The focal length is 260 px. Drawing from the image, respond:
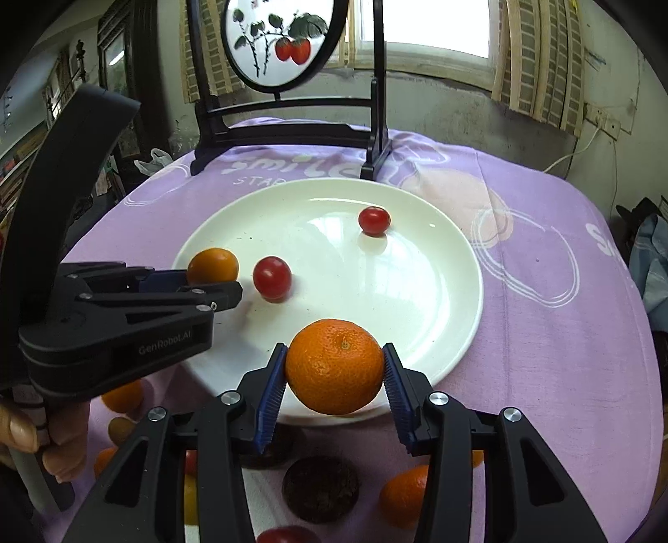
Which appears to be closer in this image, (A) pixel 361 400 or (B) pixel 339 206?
(A) pixel 361 400

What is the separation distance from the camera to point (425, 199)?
0.288 meters

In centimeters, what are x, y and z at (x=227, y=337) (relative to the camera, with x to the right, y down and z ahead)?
(-8.1, 4.0, 17.8)

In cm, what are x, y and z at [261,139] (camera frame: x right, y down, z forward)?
(-13.4, -26.5, 40.5)

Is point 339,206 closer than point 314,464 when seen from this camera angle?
No

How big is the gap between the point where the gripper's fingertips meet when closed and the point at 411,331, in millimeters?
71

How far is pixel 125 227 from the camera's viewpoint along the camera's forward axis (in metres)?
0.302

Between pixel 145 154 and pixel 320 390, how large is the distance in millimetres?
1639

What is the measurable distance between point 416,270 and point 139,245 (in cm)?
34.3

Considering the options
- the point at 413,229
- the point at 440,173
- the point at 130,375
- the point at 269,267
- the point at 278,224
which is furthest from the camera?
the point at 440,173

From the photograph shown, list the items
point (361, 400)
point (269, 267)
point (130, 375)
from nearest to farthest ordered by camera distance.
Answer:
point (130, 375) < point (361, 400) < point (269, 267)

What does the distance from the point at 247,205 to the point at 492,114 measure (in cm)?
92.3

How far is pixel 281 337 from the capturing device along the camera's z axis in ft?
0.588

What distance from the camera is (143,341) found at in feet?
0.215

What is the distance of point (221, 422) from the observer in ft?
0.203

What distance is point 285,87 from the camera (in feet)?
1.013

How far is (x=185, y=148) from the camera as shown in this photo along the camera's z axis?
3.790 feet

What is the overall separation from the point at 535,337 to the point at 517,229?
5.77 inches

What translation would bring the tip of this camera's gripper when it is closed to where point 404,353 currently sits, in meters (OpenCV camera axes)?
(0.045, 0.010, 0.034)

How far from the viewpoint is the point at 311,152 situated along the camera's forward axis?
0.402 meters

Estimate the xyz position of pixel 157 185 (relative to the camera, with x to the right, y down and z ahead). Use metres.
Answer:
(-0.344, -0.191, 0.384)

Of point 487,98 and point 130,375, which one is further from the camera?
point 487,98

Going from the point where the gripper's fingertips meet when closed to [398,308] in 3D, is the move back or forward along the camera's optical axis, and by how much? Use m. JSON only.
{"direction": "forward", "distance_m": 0.061}

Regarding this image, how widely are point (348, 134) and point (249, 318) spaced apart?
31.5cm

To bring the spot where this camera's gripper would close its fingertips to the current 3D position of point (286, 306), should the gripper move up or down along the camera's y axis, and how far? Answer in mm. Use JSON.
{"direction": "up", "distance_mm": 20}

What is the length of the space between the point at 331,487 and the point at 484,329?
156 millimetres

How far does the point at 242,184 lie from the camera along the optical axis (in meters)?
0.334
